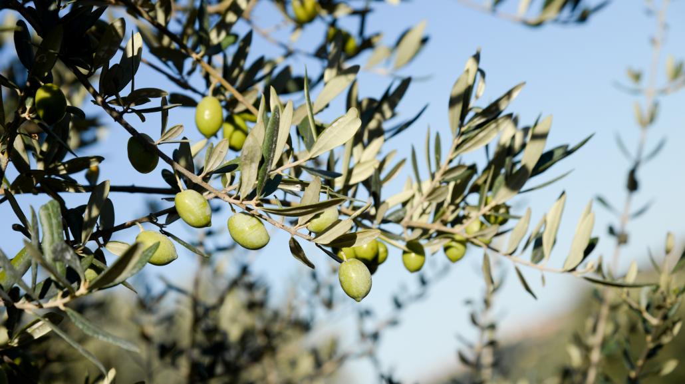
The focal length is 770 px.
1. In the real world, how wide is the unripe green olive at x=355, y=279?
Around 1.7 cm
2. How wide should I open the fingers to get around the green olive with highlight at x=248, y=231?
Around 1.6 cm
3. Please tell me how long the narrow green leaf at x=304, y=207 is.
Around 4.3 cm
